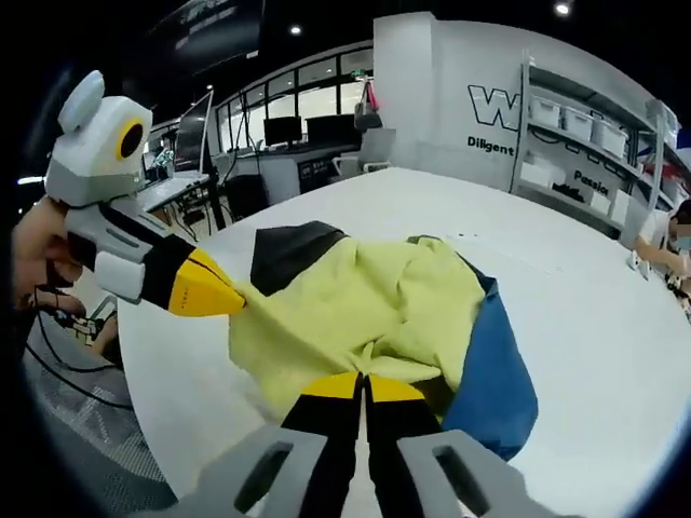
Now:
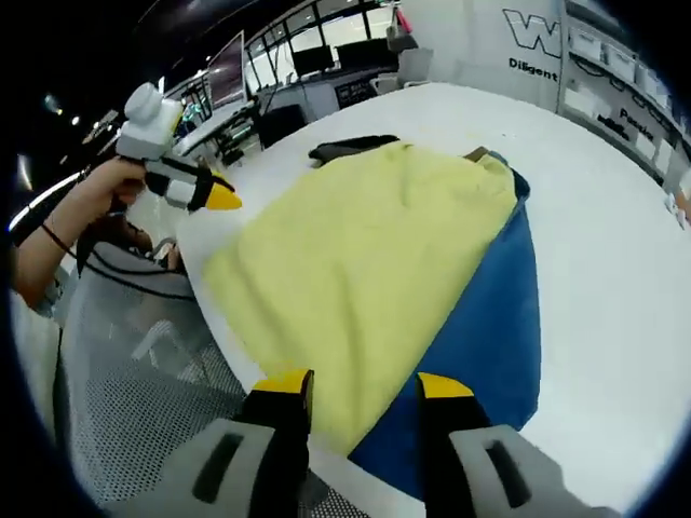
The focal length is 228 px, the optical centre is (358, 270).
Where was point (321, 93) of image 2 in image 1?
[284, 167]
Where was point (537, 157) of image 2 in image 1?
[498, 255]
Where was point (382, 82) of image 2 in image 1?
[344, 161]
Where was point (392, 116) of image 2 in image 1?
[348, 204]
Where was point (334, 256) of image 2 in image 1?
[267, 403]
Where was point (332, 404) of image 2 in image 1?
out of view
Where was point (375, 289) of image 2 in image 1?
hidden
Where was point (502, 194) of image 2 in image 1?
[461, 329]
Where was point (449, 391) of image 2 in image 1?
on the gripper
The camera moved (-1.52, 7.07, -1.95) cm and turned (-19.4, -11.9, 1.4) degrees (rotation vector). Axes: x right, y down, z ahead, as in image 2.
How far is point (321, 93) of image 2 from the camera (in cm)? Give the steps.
Same point in image 1: (284, 167)
Lens distortion: too large to triangulate
Depth ≈ 164.9 cm
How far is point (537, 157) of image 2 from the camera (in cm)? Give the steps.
Same point in image 1: (498, 255)
Lens distortion: too large to triangulate
Depth ≈ 29.1 cm
